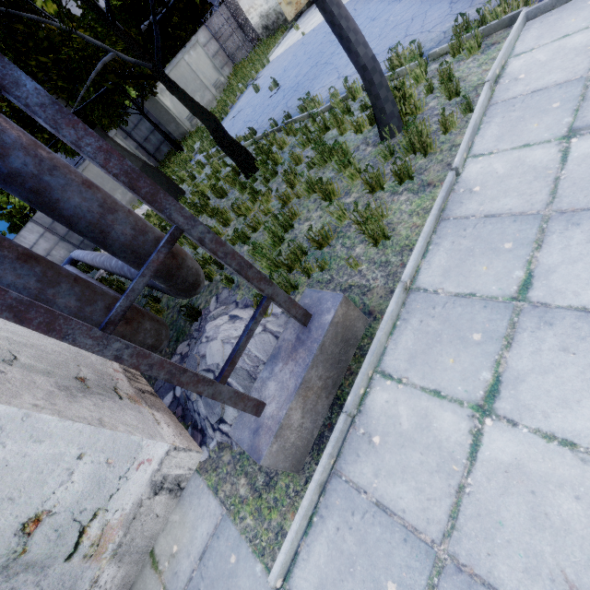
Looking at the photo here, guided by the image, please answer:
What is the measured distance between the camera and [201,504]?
3479mm

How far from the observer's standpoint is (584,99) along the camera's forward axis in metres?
3.15

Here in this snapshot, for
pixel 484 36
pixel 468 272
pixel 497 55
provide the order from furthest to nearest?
pixel 484 36 → pixel 497 55 → pixel 468 272

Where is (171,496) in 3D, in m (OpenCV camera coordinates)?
(-1.54, 2.50, 3.67)

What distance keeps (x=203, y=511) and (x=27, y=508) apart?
5.45 feet

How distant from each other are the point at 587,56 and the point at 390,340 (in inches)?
162

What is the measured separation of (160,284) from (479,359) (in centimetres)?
371

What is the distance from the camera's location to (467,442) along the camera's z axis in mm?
2248

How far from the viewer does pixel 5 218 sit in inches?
953

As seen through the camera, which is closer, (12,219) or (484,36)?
(484,36)

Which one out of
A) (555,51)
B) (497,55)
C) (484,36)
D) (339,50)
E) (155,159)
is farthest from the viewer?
(155,159)

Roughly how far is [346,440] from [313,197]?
4339 mm

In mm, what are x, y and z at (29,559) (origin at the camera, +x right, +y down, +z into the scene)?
(-2522, 2513, 2807)

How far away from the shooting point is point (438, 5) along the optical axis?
22.4 feet

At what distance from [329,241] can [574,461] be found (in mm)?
3546

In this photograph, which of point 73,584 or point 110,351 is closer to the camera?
point 110,351

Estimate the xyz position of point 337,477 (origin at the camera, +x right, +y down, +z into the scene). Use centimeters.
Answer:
(39, 166, 270)

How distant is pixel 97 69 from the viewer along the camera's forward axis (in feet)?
17.9

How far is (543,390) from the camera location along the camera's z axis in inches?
84.2

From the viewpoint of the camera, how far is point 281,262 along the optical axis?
4.63 metres

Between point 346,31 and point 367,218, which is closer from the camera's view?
point 367,218

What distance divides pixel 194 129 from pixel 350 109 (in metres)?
18.0

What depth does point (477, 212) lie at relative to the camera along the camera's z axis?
327 cm
